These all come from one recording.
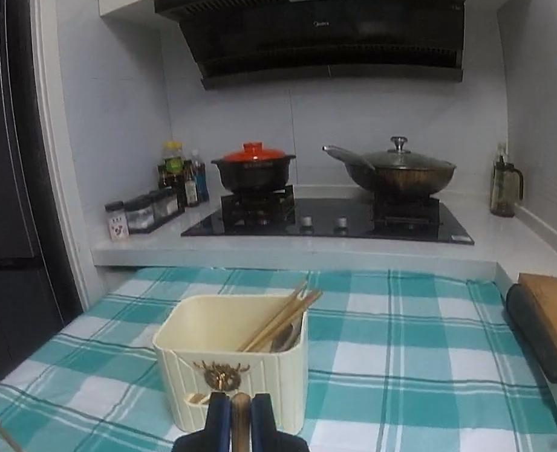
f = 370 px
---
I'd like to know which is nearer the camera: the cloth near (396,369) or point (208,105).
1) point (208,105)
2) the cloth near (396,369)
2)
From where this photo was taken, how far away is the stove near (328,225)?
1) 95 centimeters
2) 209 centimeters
1)
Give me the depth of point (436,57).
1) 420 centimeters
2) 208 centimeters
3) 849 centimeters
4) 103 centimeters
4)
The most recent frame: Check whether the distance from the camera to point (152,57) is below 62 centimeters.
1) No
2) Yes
1)
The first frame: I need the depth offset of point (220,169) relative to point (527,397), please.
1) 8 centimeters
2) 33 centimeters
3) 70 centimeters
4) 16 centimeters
3)
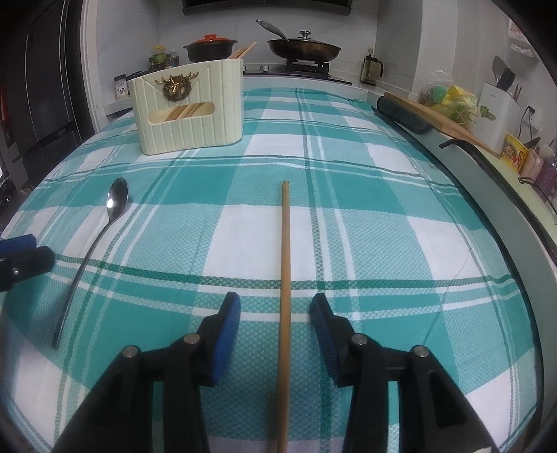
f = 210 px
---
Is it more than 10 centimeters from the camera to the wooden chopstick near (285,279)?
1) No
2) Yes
2)
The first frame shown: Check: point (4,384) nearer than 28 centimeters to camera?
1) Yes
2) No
2)
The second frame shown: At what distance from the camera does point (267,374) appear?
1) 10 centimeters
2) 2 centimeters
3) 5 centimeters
1)
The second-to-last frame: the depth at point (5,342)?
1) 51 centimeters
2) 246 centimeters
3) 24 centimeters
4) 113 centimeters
4)
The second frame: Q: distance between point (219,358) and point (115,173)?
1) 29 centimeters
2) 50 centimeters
1)
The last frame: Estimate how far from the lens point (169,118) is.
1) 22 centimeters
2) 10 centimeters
1)
